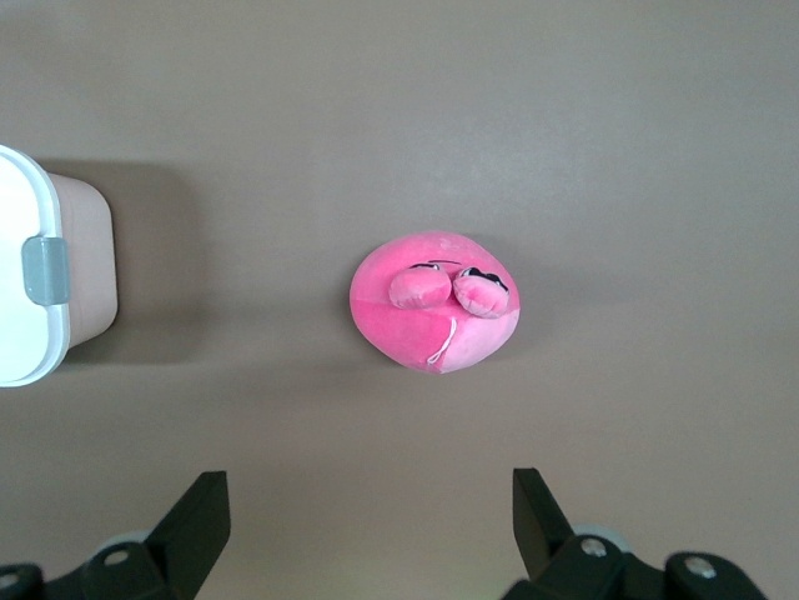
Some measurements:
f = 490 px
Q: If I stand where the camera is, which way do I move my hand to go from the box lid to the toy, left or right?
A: right
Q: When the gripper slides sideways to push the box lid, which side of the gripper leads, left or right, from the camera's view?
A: left
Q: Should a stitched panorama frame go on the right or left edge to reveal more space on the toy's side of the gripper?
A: right
